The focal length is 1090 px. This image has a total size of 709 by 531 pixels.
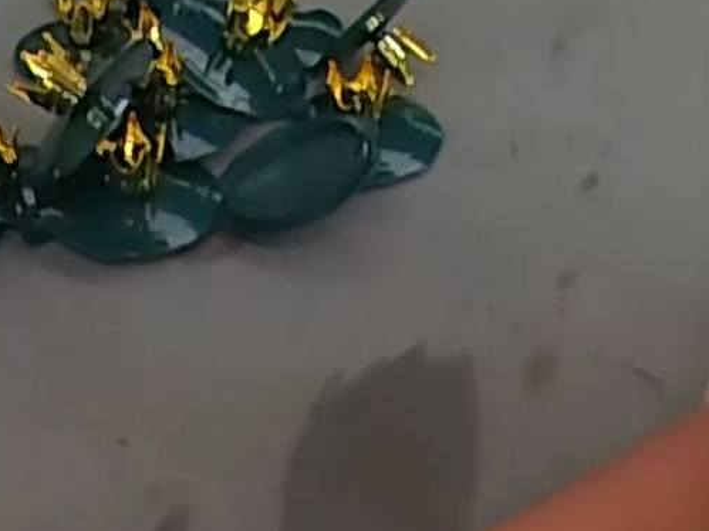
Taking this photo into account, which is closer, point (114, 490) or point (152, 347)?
point (114, 490)

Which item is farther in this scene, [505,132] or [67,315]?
[505,132]

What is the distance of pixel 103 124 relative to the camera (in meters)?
0.46

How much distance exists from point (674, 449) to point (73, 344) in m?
0.22

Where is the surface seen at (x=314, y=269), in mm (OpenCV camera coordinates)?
(-16, 1, 431)

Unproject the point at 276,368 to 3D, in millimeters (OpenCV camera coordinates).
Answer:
(-28, 37, 396)

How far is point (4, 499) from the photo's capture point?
34.6 centimetres

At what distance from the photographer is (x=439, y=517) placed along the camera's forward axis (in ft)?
1.14

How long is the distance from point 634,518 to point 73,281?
243mm

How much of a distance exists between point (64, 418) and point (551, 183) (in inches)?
9.07

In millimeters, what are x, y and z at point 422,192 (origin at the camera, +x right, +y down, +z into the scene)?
(29, -32, 474)

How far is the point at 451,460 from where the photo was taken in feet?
1.21

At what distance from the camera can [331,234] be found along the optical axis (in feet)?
1.46

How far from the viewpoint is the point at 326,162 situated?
0.47m

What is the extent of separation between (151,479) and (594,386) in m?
0.16

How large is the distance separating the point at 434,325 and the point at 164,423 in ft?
0.35

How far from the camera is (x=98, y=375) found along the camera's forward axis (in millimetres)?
394

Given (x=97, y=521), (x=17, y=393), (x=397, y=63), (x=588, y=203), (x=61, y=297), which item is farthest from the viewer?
(x=397, y=63)

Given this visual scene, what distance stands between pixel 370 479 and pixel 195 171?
7.26 inches

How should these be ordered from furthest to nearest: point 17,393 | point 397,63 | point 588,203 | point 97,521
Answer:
point 397,63
point 588,203
point 17,393
point 97,521

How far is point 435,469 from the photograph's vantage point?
36.3 cm

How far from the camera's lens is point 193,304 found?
0.42m

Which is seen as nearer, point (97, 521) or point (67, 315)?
point (97, 521)
